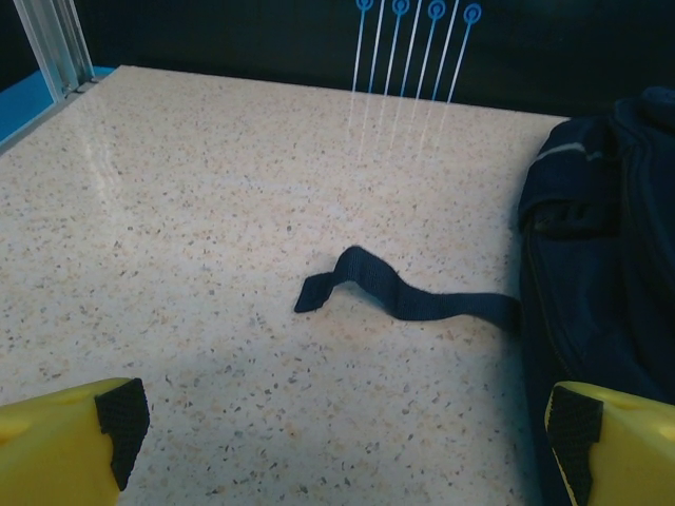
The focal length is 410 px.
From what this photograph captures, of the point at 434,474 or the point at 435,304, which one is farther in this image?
the point at 435,304

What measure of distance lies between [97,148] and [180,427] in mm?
250

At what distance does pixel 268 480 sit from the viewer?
15.7 cm

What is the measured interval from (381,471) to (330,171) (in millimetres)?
224

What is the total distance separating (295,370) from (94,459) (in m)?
0.120

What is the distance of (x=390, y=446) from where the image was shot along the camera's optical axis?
0.171m

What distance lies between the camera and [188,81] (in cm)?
43.3

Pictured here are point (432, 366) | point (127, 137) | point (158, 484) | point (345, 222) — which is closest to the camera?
point (158, 484)

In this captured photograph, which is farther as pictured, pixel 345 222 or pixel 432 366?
pixel 345 222

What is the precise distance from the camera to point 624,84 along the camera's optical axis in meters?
0.454

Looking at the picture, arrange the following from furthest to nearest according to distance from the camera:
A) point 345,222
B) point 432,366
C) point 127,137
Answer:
point 127,137, point 345,222, point 432,366

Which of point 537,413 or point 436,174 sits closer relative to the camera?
point 537,413

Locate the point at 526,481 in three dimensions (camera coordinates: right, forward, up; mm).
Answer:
(77, 166, -93)

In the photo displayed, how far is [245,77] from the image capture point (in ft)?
1.545

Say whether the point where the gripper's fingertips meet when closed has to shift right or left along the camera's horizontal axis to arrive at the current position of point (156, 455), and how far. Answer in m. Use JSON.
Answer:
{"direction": "left", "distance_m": 0.072}

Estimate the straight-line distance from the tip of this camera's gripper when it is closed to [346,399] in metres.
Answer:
0.098

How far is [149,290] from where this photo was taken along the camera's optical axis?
8.67 inches

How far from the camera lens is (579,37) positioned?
0.426 m

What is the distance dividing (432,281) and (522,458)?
103 mm

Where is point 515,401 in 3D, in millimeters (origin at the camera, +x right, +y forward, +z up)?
(84, 192, -70)

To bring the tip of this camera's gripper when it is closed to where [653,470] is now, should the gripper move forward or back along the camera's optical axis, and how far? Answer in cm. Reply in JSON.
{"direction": "back", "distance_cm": 3.0}

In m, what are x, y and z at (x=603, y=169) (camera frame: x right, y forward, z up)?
(0.174, 0.265, 0.054)

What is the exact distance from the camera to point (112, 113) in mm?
365

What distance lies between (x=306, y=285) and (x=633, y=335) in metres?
0.156

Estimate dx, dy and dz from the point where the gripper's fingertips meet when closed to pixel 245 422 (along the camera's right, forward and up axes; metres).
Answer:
(-0.040, 0.080, -0.038)

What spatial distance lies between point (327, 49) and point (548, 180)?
286 millimetres

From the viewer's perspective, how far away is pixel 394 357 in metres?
0.204
